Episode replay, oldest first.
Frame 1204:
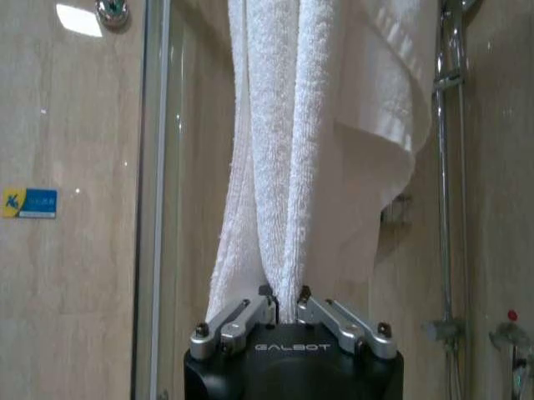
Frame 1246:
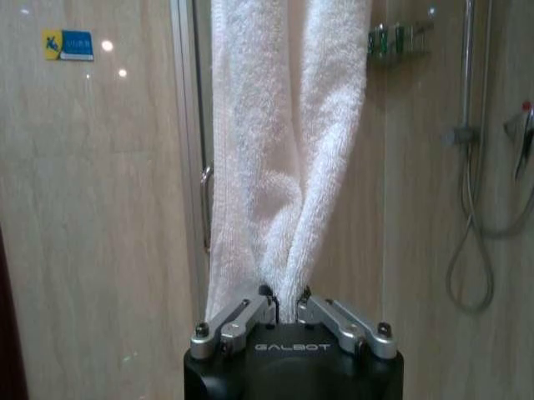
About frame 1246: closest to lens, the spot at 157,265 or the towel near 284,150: towel near 284,150
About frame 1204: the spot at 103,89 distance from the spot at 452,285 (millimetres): 1099
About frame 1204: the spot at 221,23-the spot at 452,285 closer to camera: spot at 452,285
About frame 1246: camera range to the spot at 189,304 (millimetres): 956
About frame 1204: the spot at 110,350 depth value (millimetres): 789
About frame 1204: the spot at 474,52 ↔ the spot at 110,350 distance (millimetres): 1190
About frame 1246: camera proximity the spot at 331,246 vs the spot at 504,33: spot at 504,33
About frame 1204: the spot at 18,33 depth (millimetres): 765
